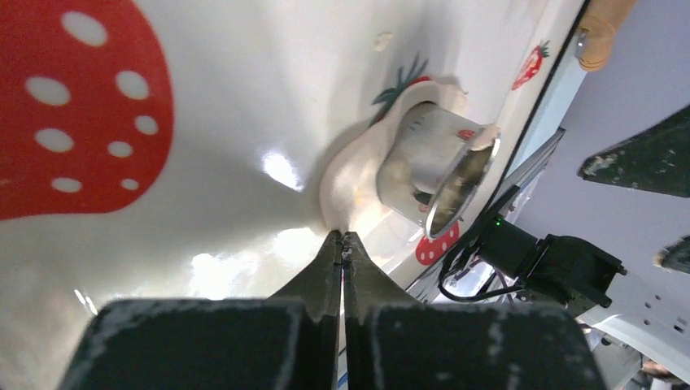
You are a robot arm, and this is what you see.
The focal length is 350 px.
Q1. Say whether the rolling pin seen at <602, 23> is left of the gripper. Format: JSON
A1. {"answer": false}

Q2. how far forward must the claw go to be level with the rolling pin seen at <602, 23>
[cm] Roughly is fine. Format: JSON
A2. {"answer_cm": 18}

